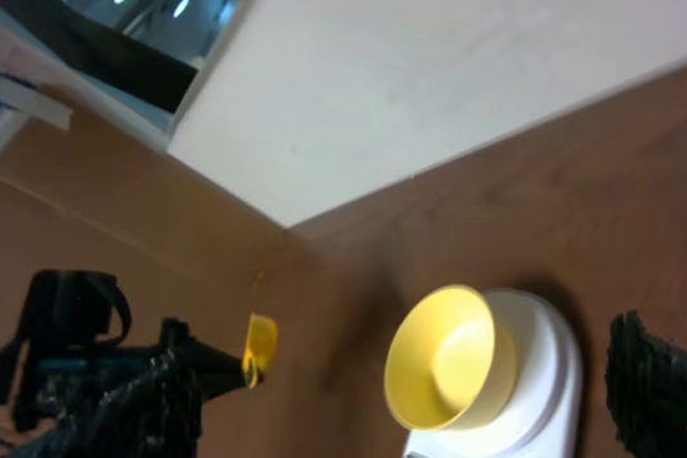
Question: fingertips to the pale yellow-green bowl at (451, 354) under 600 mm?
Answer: Yes.

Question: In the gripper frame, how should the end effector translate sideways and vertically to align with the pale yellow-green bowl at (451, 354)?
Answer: Right: 58 mm, down: 193 mm.

